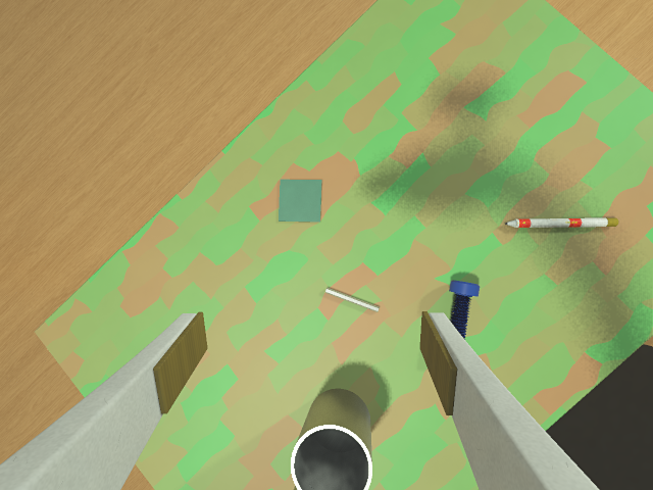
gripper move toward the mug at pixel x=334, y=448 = right: 8 mm, down: 274 mm, forward: 210 mm
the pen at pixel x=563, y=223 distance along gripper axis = 274 mm
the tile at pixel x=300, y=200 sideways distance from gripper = left: 36 mm
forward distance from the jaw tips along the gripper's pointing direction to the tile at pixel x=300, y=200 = 314 mm
